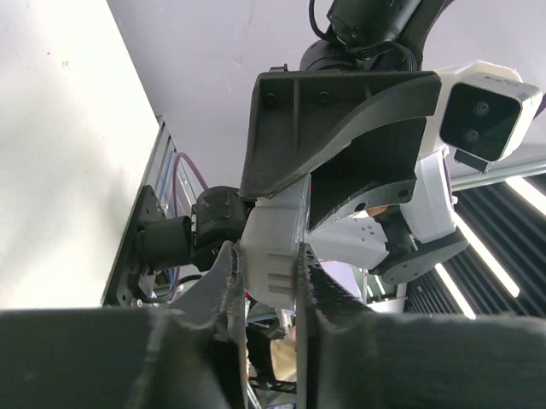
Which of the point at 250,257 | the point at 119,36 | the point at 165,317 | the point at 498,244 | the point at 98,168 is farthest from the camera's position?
the point at 498,244

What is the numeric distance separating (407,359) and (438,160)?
37.0 cm

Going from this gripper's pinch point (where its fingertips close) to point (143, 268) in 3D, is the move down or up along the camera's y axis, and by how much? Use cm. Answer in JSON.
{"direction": "down", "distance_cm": 5.4}

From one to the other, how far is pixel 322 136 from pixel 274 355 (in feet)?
9.78

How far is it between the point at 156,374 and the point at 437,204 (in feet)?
1.39

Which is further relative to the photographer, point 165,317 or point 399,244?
point 399,244

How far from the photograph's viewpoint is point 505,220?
9.186 ft

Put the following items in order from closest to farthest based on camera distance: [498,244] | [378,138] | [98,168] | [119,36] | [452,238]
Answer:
[378,138]
[98,168]
[452,238]
[119,36]
[498,244]

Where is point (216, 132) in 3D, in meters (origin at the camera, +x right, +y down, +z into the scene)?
(-0.114, -0.151, 0.668)

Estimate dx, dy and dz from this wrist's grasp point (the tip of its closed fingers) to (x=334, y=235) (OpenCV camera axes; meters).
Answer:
(0.079, 0.018, 0.284)

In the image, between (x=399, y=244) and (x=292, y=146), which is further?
(x=399, y=244)

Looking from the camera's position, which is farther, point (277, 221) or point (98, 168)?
point (98, 168)

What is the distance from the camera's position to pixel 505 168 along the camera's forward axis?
0.76 meters

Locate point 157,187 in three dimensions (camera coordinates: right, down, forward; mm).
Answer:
(-181, -33, 520)

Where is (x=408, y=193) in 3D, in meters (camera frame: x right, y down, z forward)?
(0.090, -0.009, 0.223)

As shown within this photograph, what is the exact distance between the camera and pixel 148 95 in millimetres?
601

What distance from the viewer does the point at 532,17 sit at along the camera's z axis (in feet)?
1.88

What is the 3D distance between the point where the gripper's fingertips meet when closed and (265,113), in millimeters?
79

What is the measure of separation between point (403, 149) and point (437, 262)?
12.18 inches

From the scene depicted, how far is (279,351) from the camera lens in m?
2.86

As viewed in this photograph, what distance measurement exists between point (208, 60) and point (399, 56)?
41.3 cm

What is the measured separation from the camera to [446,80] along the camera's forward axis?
0.663 feet

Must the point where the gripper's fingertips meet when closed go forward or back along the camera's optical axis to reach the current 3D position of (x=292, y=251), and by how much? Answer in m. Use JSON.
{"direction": "back", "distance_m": 0.027}

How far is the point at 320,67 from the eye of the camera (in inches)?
9.34

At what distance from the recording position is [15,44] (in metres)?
0.26

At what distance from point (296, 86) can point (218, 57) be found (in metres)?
0.45

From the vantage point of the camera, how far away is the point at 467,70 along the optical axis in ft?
0.68
